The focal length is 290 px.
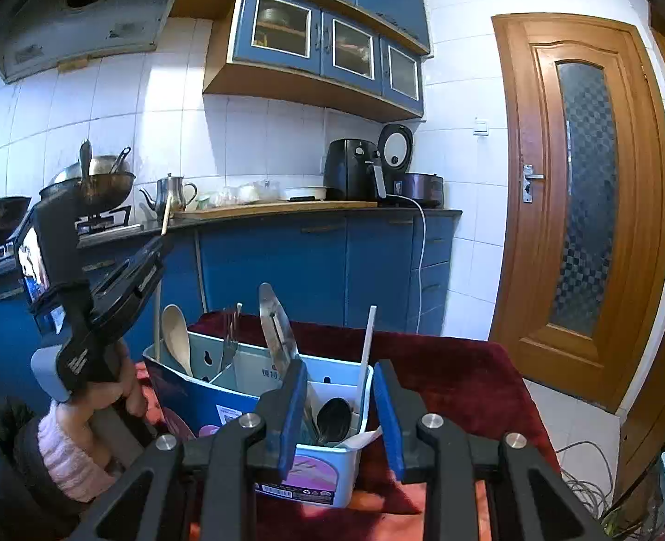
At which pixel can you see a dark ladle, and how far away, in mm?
[334, 420], 200 mm

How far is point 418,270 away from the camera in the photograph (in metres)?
1.239

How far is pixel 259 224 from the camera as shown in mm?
709

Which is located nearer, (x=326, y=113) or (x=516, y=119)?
(x=516, y=119)

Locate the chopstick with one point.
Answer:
(158,298)

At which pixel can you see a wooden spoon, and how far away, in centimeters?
(177, 340), 23.7 centimeters

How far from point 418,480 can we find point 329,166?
4.161 ft

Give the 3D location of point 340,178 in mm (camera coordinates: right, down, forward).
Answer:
(31, -392, 1168)

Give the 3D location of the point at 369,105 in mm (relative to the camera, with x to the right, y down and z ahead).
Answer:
(179, -842, 1257)

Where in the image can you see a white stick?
[367, 349]

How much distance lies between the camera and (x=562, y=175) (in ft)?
2.934

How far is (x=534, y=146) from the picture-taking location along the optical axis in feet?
3.170

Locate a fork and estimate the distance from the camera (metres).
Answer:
[230, 335], 0.221 metres

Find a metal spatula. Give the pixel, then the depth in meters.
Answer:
(279, 331), 0.215 meters

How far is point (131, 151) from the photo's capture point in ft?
2.674

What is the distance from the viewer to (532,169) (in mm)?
1001

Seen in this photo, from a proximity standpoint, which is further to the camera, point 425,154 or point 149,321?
point 425,154

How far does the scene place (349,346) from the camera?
0.444 metres

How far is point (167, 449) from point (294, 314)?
0.788 m

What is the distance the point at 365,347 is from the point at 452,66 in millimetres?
1669

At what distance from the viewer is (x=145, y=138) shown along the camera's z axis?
0.839m

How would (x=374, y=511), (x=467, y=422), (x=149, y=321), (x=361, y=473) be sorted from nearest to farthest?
1. (x=374, y=511)
2. (x=361, y=473)
3. (x=467, y=422)
4. (x=149, y=321)

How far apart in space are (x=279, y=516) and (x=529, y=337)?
1.404 meters
